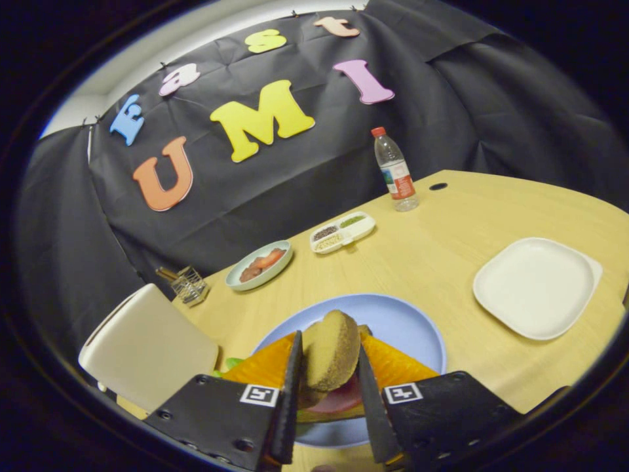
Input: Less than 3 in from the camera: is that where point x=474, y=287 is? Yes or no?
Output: no
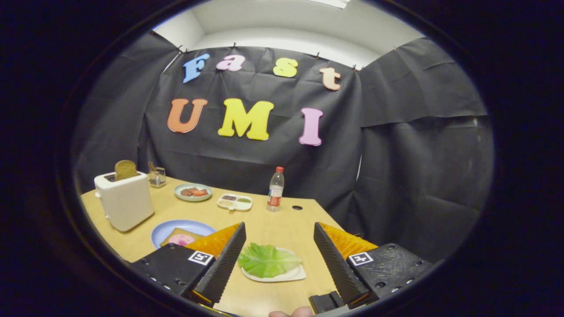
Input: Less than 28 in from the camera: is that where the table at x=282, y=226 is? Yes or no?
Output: yes
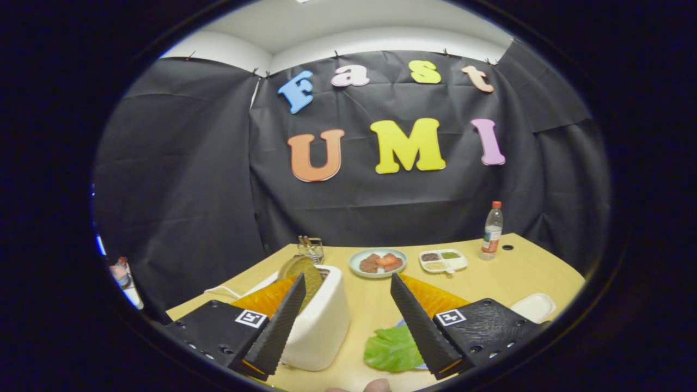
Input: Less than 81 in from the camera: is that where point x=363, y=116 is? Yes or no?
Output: yes
